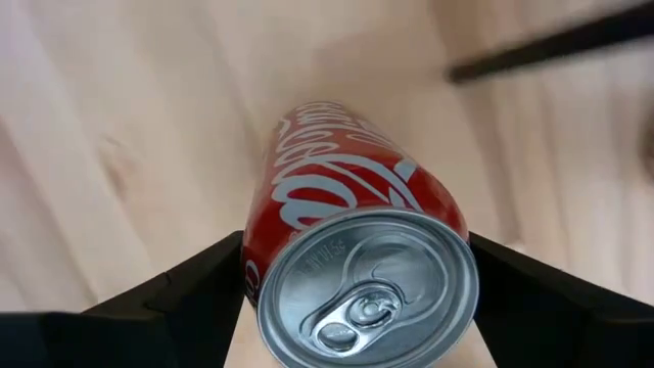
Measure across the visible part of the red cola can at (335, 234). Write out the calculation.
Actual size ~ 5.2 cm
Endpoints: (244, 234), (467, 234)
Size in pixels = 467 - 244 = 223 px
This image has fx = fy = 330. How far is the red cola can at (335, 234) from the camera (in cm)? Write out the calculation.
Distance from the camera = focal length * actual size / size in pixels = 330 * 5.2 / 223 = 7.7 cm
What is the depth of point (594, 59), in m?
0.18
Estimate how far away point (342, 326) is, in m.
0.08
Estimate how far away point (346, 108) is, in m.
0.19
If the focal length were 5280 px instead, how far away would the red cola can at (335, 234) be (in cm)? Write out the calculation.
Distance from the camera = focal length * actual size / size in pixels = 5280 * 5.2 / 223 = 123.1 cm
